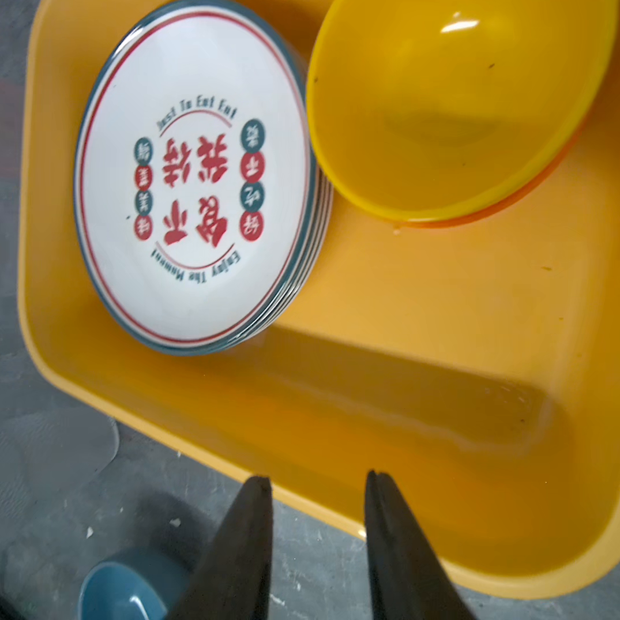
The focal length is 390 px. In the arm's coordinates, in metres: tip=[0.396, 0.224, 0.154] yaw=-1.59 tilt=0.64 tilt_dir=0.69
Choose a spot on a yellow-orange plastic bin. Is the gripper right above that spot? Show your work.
Yellow-orange plastic bin: pixel (433, 347)
Where the gripper would land: (417, 367)
Error right in the picture ≈ 0.009 m
Error up in the picture ≈ 0.011 m
Picture right, in the arm's axes = (cos(yaw), sin(yaw)) = (cos(-1.59), sin(-1.59)) = (-0.019, -1.000)
Picture up, in the arm's axes = (-sin(yaw), cos(yaw)) = (1.000, -0.019)
Move = error right * picture right + error up * picture up = 0.009 * (-0.019, -1.000) + 0.011 * (1.000, -0.019) = (0.011, -0.009) m
New position = tip + move = (0.396, 0.224) + (0.011, -0.009) = (0.407, 0.215) m
Distance to move = sqrt(0.011^2 + (-0.009)^2) = 0.014 m
Lined up (within 0.02 m)? 0.014 < 0.02, so yes
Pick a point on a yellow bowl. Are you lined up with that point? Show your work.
Yellow bowl: pixel (465, 64)
Where the gripper would land: (417, 367)
Error right in the picture ≈ 0.028 m
Error up in the picture ≈ 0.140 m
Picture right, in the arm's axes = (cos(yaw), sin(yaw)) = (cos(-1.59), sin(-1.59)) = (-0.019, -1.000)
Picture up, in the arm's axes = (-sin(yaw), cos(yaw)) = (1.000, -0.019)
Move = error right * picture right + error up * picture up = 0.028 * (-0.019, -1.000) + 0.140 * (1.000, -0.019) = (0.139, -0.031) m
New position = tip + move = (0.396, 0.224) + (0.139, -0.031) = (0.535, 0.193) m
Distance to move = sqrt(0.139^2 + (-0.031)^2) = 0.142 m
Lined up (within 0.02 m)? 0.142 >= 0.02, so no
